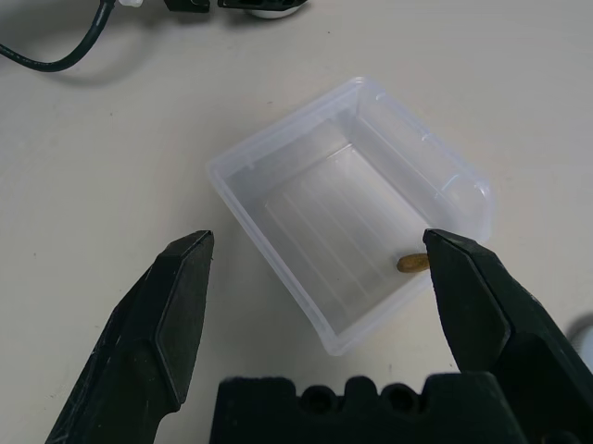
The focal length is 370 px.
What depth does the camera see the box @ (271, 257) at, in m? Format: JSON Answer: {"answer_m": 0.200}
how far away is the surface at (500, 344) from the camera in this shot
Use m. Format: JSON Answer: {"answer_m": 0.078}
Estimate how far from the lens the surface at (573, 248) is. Use m. Format: JSON Answer: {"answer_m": 0.209}
